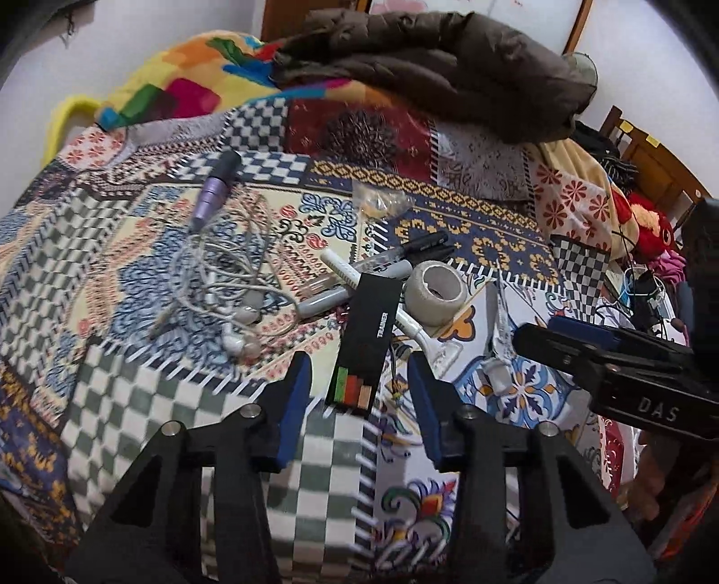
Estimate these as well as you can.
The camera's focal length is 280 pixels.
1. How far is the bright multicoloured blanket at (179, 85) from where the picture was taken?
33.0 cm
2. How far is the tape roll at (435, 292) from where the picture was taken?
17.5 cm
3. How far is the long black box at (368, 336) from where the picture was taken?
14.5 cm
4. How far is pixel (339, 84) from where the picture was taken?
30.5 cm
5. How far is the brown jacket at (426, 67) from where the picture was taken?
27.8 cm
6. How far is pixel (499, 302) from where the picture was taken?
20.0 cm
